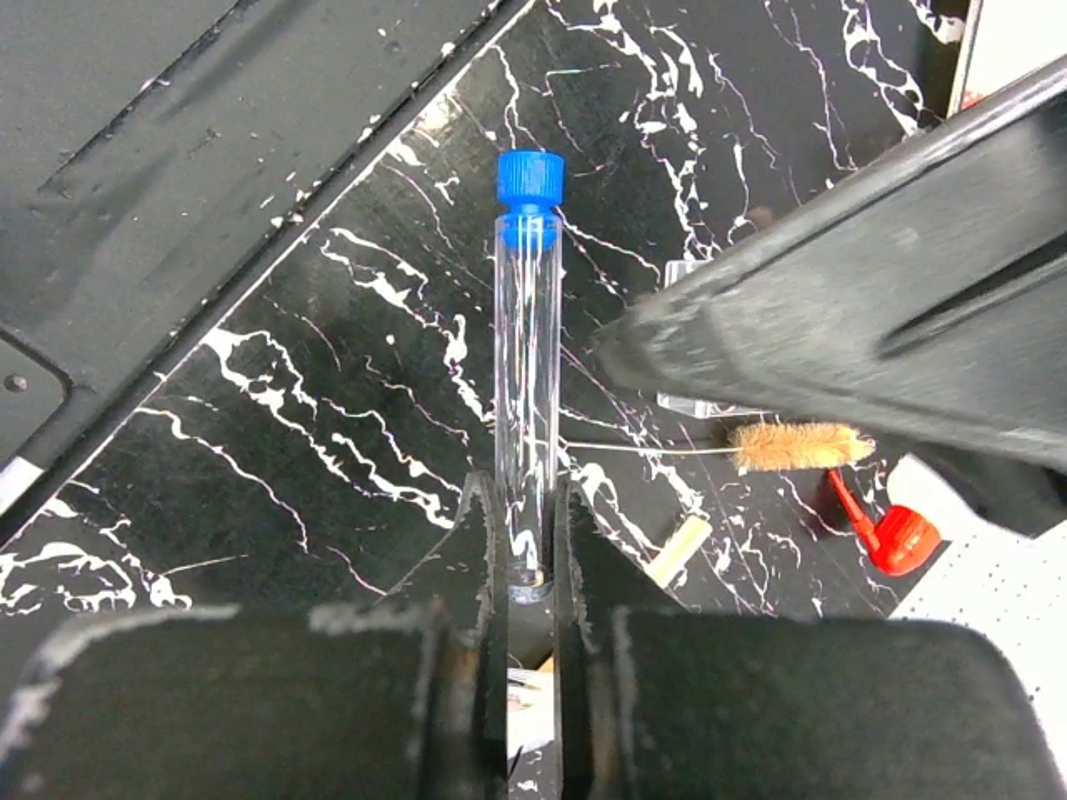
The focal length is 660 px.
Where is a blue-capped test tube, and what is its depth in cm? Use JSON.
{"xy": [527, 175], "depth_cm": 11.8}
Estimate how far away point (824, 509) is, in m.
0.416
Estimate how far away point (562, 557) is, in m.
0.100
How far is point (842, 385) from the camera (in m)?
0.094
